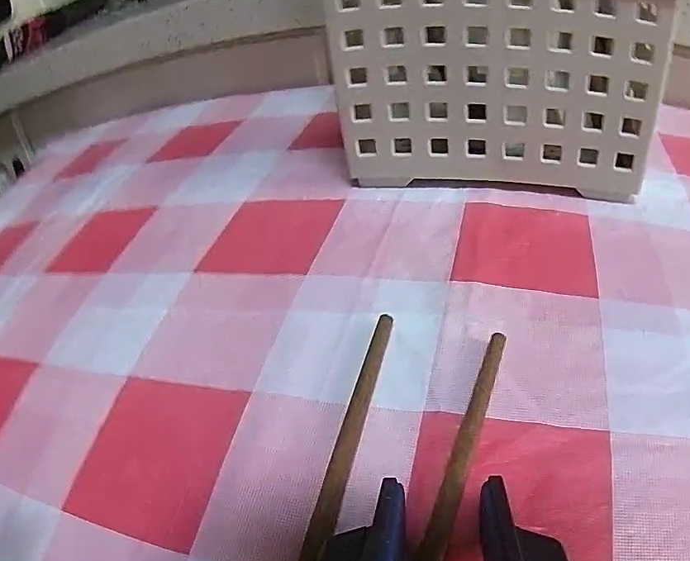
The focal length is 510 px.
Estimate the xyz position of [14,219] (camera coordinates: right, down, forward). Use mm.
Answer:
(-259, -59, 336)

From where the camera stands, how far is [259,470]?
5.54 inches

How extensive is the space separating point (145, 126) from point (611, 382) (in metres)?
0.408

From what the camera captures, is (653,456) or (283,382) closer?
(653,456)

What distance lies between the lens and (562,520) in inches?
4.38

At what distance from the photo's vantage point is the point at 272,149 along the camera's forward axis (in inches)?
12.20

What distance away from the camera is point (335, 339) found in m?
0.176

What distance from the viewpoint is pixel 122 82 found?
0.419 metres

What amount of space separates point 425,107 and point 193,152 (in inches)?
7.13

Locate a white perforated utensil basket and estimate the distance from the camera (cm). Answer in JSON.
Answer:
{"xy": [484, 48], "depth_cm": 19.0}

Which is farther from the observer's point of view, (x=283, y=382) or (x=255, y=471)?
(x=283, y=382)

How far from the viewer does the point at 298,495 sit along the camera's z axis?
0.132 m

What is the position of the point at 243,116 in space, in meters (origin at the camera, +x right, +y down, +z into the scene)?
(-0.079, -0.124, 0.368)

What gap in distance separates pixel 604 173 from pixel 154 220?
0.757ft

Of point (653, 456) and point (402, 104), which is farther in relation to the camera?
point (402, 104)

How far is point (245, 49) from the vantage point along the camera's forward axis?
1.236ft

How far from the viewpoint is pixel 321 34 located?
1.164 feet

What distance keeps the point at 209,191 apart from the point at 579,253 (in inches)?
7.79
